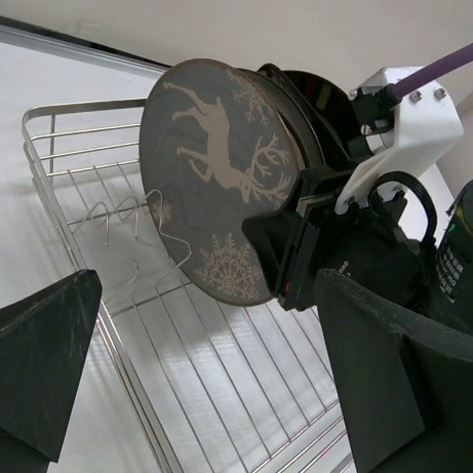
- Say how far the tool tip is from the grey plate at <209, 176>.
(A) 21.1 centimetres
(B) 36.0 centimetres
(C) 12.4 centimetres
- (A) 21.1 centimetres
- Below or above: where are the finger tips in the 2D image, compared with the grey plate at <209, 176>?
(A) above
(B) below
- (B) below
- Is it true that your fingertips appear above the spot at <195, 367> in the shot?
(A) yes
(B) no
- (A) yes
